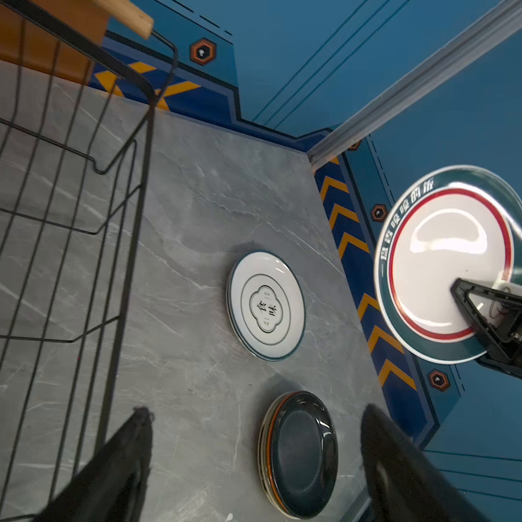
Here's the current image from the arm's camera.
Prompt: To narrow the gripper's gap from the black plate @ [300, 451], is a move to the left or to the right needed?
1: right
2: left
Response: 1

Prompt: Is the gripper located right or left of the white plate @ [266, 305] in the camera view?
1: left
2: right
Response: 1

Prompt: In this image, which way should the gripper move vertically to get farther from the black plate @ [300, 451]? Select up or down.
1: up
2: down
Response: 1

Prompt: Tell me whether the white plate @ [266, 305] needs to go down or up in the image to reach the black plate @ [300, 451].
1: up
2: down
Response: 2

